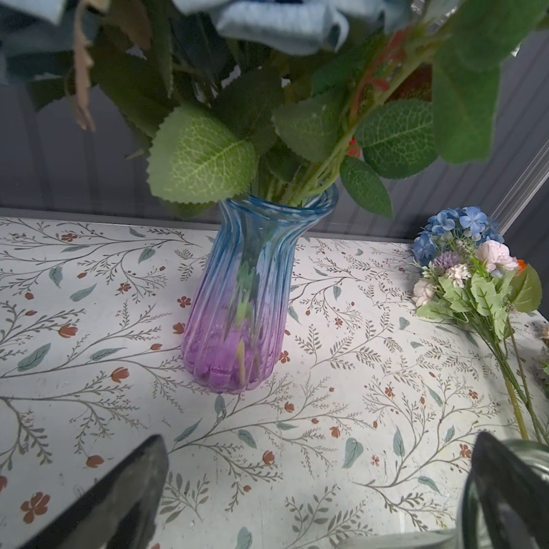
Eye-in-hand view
Q: camera to the vase @ (233, 336) distance pls
Answer in centimetres.
A: 27.6cm
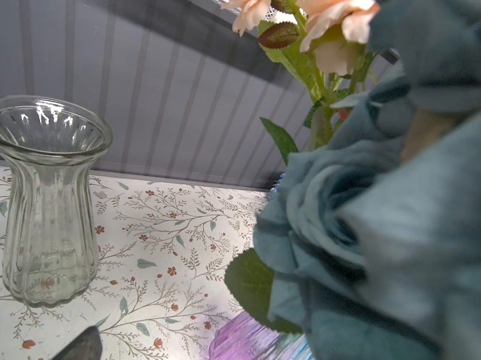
Q: camera to the vase @ (49, 137) distance pls
Answer in centimetres.
A: 23.6cm
